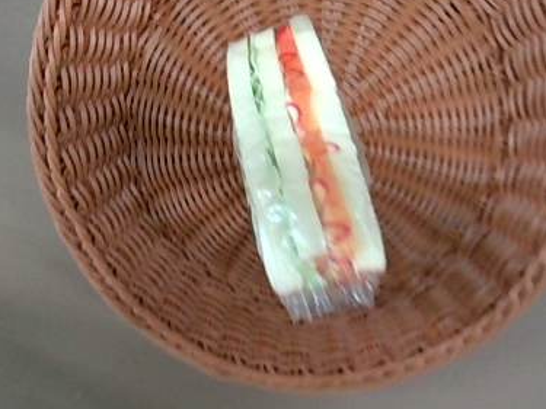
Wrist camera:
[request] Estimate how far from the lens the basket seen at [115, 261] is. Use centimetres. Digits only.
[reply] 32.5
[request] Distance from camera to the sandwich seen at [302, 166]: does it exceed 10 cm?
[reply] Yes
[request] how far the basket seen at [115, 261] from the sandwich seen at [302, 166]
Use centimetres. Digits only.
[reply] 13.7
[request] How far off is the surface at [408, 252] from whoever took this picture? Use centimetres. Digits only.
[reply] 34.0
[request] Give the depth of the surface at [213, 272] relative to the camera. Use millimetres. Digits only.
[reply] 358
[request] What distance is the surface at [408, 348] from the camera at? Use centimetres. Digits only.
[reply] 32.1
